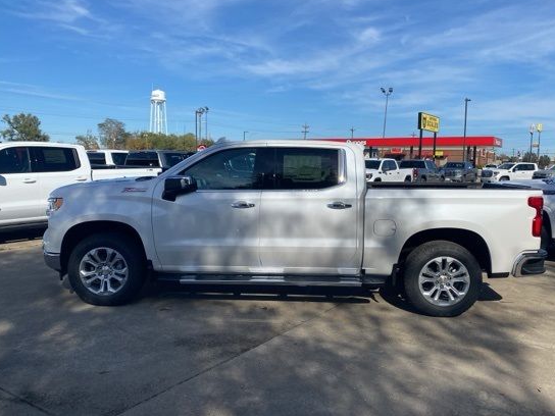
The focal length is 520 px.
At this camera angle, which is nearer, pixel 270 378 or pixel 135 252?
pixel 270 378

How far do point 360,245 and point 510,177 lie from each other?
1313 inches

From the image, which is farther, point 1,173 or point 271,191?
point 1,173

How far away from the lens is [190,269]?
5.72 m

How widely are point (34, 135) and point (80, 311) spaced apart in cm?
6803

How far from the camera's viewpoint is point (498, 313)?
577 cm

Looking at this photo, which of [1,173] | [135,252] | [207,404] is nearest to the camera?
[207,404]

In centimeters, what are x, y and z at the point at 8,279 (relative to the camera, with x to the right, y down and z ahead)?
(-362, 97, 705)

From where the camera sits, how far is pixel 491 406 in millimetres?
3658

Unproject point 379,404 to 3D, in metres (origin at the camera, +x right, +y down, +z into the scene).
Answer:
(0.73, 1.40, 3.69)

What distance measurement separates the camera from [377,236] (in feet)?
18.0

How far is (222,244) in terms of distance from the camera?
5.61 metres

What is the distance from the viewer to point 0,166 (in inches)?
382

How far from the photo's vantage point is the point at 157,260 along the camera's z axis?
18.9 feet

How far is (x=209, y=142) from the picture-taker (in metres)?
74.8

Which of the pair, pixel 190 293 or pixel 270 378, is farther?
pixel 190 293

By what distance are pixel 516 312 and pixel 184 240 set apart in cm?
383

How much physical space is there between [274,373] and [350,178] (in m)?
2.31

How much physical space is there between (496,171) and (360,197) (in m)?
33.6

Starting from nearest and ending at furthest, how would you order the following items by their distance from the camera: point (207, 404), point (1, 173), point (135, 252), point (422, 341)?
point (207, 404)
point (422, 341)
point (135, 252)
point (1, 173)

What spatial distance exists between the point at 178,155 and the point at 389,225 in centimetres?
1456

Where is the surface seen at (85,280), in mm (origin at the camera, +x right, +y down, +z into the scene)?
(-2152, 816, 5839)

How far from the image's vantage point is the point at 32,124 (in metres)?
67.3
